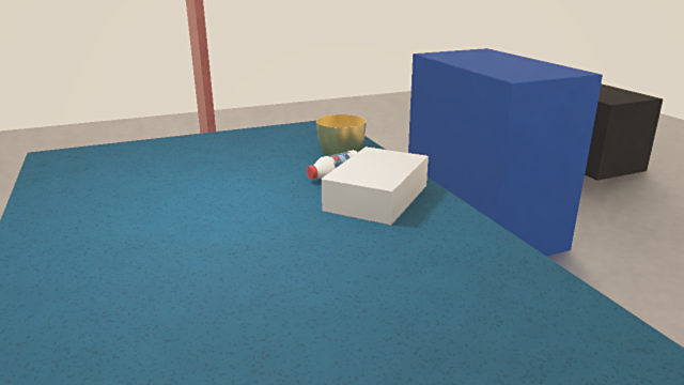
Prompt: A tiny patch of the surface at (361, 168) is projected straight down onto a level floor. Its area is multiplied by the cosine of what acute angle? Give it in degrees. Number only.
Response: 0

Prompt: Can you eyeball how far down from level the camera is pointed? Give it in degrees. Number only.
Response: 23

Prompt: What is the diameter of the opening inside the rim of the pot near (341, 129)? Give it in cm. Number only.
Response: 12.7

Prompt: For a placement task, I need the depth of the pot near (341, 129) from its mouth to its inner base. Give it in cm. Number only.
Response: 8.4

